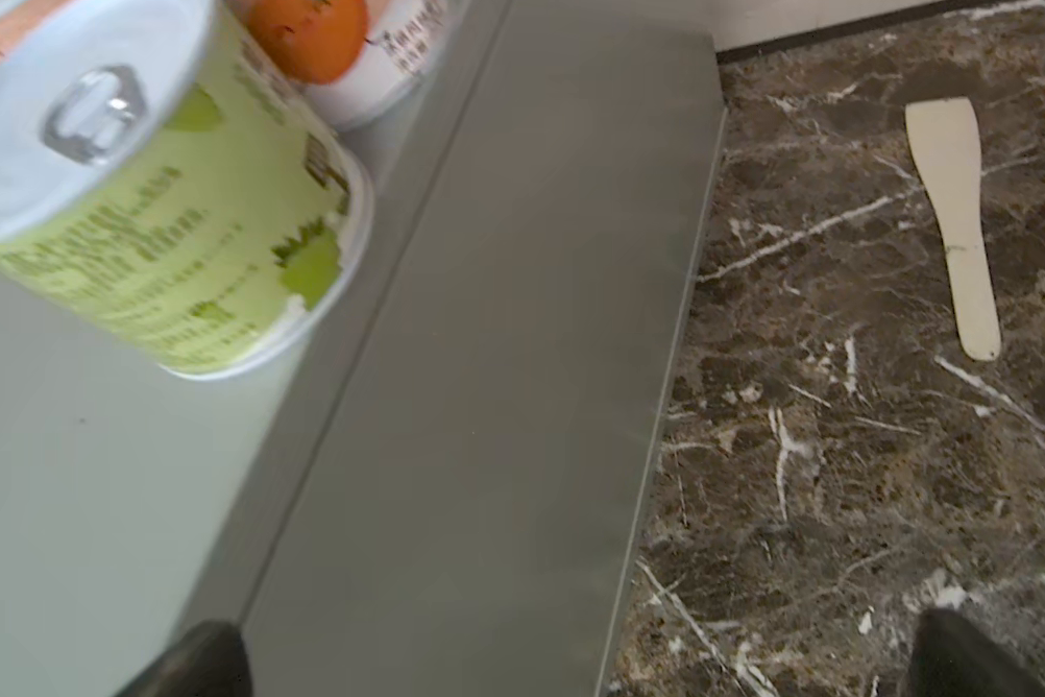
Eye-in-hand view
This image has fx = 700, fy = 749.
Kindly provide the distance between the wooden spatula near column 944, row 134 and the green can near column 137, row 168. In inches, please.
22.4 inches
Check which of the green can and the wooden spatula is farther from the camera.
The wooden spatula
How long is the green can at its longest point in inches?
3.7 inches
